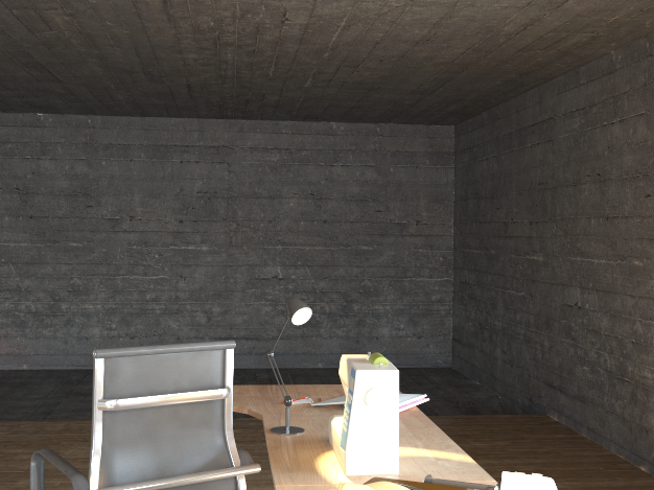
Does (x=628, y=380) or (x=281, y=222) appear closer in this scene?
(x=628, y=380)

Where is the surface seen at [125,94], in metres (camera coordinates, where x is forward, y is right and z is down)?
(7.98, -1.74, -1.30)

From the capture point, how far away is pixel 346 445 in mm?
2315

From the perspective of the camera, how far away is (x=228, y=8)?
4831 mm

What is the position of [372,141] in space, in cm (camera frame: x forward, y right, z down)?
(979, 49, -110)

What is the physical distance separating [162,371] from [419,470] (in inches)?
31.8

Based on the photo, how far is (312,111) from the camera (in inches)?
349

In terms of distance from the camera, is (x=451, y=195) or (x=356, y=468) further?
(x=451, y=195)

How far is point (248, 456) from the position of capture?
2.84m

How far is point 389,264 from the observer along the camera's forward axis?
9.83 m

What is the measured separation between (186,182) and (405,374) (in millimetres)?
2999

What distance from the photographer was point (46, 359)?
9.47 meters

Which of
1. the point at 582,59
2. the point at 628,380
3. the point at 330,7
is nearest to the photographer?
the point at 330,7

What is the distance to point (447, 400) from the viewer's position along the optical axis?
26.5 ft

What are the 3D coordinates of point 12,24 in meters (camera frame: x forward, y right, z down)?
(5.30, -1.81, -1.27)

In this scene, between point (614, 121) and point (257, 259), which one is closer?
point (614, 121)

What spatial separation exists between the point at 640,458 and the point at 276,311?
4979 millimetres

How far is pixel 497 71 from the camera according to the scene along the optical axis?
654cm

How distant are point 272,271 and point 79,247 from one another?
1977mm

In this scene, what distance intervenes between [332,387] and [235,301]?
240 inches

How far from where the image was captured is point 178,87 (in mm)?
7521

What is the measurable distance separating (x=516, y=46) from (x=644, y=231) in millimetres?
1375

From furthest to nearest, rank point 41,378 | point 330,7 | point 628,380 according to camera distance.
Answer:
1. point 41,378
2. point 628,380
3. point 330,7
